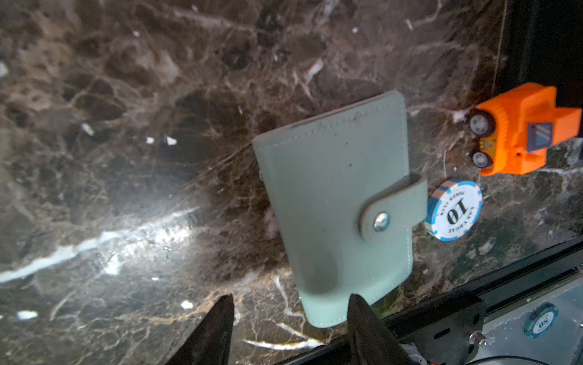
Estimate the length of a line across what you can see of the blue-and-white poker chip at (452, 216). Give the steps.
True size ≈ 4.0 cm
Opposite edges: (447, 241), (460, 179)
Apparent size = √((460 - 447)² + (241 - 179)²) = 63 px
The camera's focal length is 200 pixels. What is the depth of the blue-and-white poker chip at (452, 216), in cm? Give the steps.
Depth = focal length × true size / apparent size = 200 × 4.0 / 63 = 12.7 cm
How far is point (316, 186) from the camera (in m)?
0.089
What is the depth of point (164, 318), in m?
0.111
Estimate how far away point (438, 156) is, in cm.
12.5
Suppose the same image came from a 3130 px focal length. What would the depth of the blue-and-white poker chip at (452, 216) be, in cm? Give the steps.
Depth = focal length × true size / apparent size = 3130 × 4.0 / 63 = 198.7 cm
